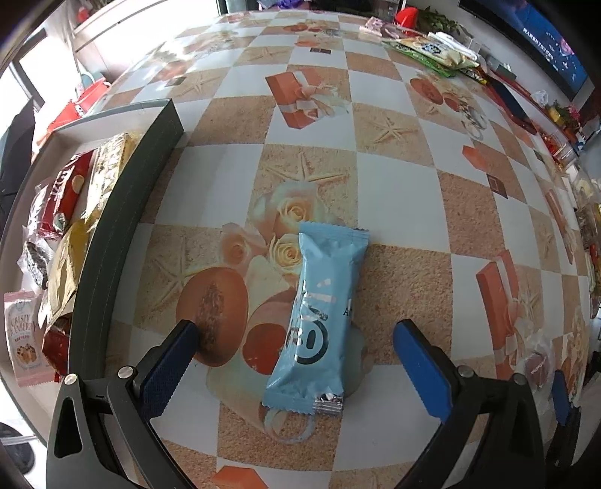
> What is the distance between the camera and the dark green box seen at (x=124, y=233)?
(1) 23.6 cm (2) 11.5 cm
(2)
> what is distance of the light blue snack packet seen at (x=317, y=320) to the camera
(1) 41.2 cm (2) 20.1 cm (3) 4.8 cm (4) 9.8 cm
(4)
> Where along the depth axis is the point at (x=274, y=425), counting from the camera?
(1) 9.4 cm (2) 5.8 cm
(1)
